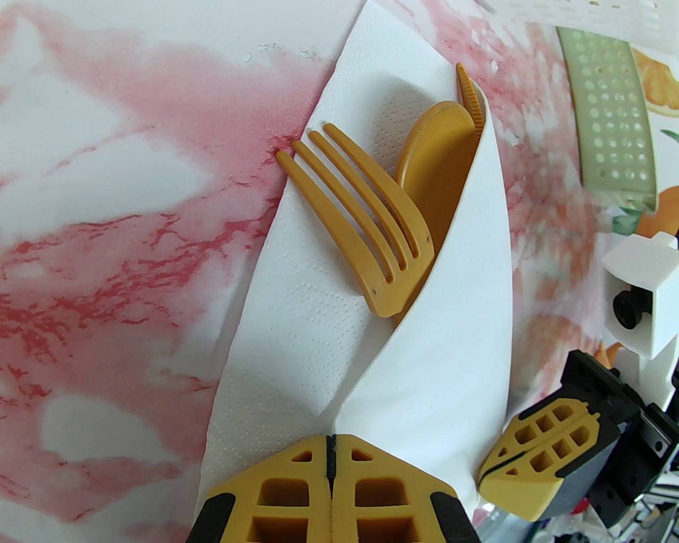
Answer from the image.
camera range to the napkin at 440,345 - 100 millimetres
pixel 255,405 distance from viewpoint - 79 millimetres
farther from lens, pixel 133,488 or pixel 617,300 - Pixel 617,300
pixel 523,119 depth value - 161 millimetres
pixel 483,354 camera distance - 114 millimetres
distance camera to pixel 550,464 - 118 millimetres
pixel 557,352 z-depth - 257 millimetres
